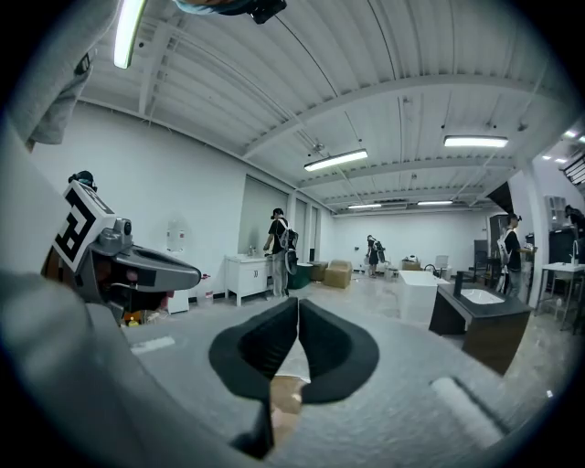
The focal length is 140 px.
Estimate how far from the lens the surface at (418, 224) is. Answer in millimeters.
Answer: I'd say 4177 millimeters.
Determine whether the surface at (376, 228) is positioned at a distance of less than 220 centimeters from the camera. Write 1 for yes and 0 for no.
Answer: 0
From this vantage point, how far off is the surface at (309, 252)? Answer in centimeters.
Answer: Close to 507.0 centimeters.
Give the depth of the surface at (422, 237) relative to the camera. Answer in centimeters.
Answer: It's 403.3 centimeters away.
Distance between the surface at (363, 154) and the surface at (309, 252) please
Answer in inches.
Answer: ~149.3 inches
